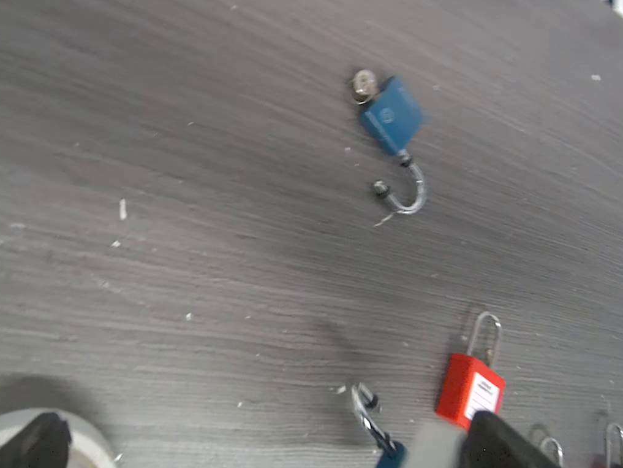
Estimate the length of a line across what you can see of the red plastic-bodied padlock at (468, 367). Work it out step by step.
Physical span ≈ 3.8 cm
Endpoints: (449, 362), (500, 376)
Span in pixels = √((500 − 449)² + (376 − 362)²) = 53 px
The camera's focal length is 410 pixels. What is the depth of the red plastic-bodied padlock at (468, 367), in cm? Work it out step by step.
Distance = focal length × physical span / span in pixels = 410 × 3.8 / 53 = 29.4 cm
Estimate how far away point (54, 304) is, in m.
0.208
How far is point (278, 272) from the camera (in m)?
0.264
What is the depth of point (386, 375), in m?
0.290
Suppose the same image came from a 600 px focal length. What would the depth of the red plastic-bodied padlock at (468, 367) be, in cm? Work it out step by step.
Distance = focal length × physical span / span in pixels = 600 × 3.8 / 53 = 43.0 cm
